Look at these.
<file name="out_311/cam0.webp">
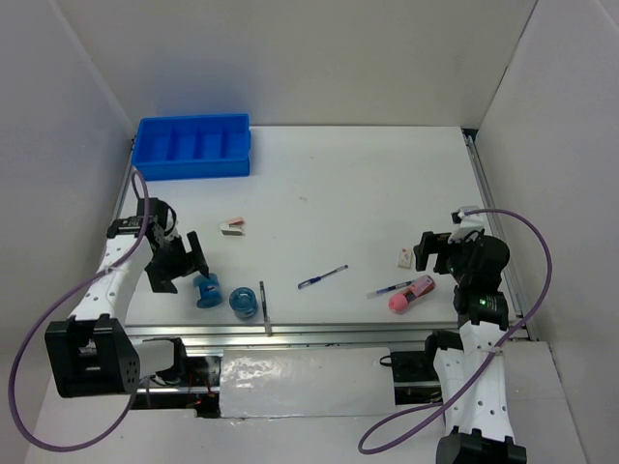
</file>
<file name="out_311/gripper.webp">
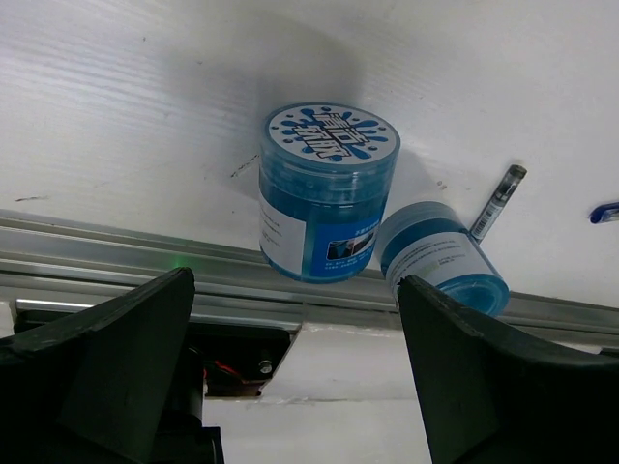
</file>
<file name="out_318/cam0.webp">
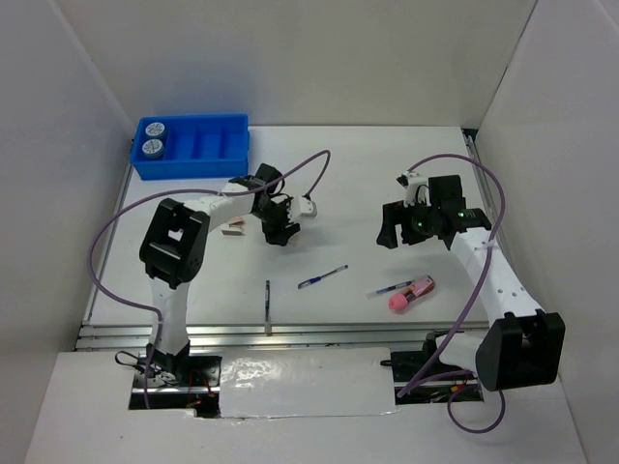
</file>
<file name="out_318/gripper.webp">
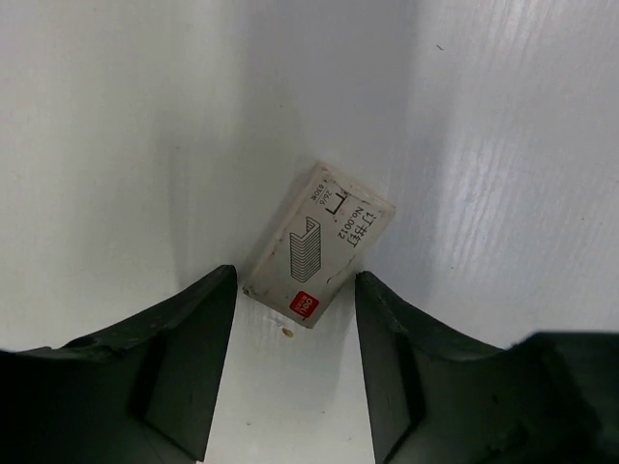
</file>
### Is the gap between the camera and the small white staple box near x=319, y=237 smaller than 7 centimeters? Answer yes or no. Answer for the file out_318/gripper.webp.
No.

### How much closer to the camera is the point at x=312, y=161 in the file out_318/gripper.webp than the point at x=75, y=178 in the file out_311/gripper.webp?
6.4 centimeters.

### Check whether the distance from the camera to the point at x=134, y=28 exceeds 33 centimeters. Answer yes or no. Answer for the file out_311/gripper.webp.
No.

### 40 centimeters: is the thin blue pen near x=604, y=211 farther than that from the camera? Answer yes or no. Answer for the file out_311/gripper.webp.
No.

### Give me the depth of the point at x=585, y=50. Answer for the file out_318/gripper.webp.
12.7 centimeters.

